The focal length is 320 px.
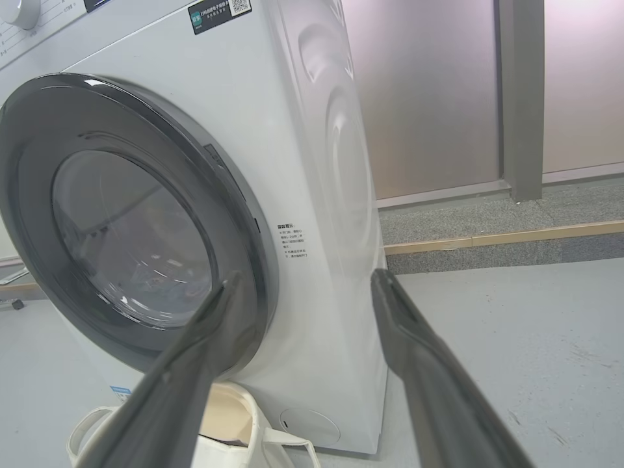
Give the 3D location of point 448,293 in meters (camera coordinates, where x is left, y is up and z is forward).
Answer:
(-0.402, -0.175, 0.945)

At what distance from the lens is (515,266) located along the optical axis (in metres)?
0.983

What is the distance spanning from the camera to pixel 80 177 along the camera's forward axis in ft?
1.535

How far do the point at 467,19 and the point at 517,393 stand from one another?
1.058 metres

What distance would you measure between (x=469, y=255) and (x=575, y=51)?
28.10 inches

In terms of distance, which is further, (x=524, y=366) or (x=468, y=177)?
(x=468, y=177)

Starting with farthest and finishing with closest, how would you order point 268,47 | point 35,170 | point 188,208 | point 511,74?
1. point 511,74
2. point 35,170
3. point 188,208
4. point 268,47

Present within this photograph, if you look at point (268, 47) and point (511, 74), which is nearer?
point (268, 47)

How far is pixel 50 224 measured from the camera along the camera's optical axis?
51.3 cm

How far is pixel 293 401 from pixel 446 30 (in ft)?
3.766

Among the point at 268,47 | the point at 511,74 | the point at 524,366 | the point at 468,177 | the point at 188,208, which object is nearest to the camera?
the point at 268,47

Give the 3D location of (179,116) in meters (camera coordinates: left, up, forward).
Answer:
(0.150, 0.133, 0.357)

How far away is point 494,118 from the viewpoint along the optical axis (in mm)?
1087

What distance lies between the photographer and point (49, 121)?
0.390 m

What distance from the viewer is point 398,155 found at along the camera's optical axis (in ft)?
3.967

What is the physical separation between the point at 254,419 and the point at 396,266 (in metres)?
0.729

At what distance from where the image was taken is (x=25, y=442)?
801 mm

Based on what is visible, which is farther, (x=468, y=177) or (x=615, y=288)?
(x=468, y=177)

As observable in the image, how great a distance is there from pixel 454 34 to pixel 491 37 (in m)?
0.114

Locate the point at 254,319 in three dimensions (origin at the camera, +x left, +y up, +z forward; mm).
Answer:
(75, -111, 414)

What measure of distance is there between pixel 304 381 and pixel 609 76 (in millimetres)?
1278

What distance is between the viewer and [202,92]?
1.140ft

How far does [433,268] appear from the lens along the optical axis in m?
1.051
